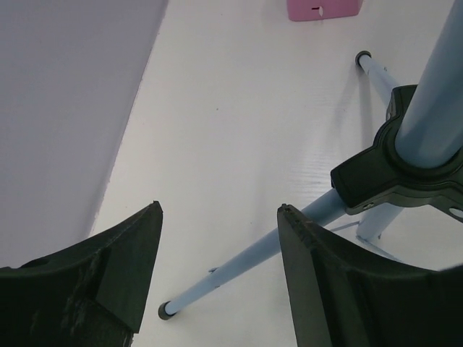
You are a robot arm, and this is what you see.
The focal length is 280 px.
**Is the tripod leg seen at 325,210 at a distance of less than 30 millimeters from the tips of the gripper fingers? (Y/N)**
N

